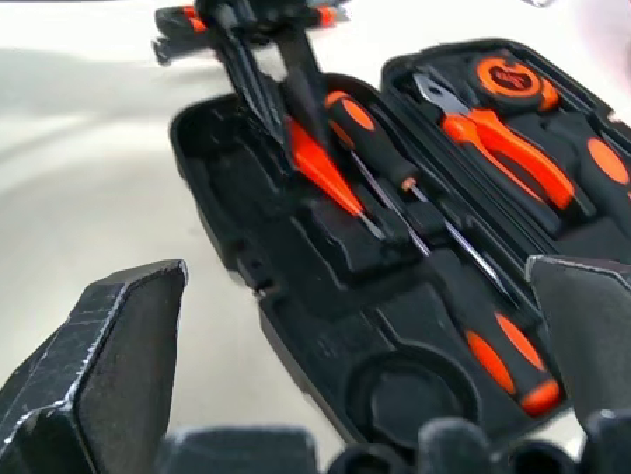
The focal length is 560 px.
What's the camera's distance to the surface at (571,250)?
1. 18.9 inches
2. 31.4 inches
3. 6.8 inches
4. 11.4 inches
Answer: 4
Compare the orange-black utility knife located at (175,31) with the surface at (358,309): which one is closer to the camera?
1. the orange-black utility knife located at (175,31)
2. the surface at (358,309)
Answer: 2
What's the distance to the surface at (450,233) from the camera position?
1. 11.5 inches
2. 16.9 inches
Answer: 1
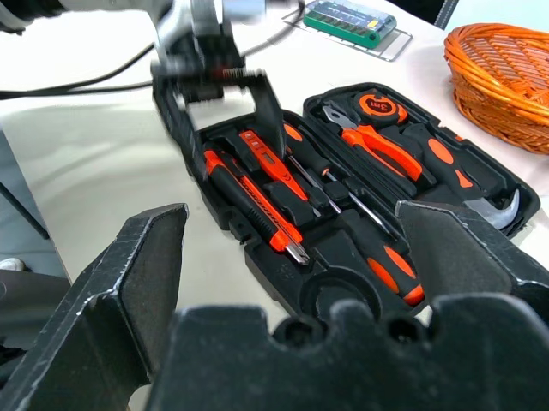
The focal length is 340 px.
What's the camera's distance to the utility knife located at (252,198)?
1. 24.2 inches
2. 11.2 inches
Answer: 2
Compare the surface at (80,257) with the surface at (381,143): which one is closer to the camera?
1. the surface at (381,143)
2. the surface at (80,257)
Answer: 2
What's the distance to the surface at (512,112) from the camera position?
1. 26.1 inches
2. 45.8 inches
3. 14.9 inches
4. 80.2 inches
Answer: 3
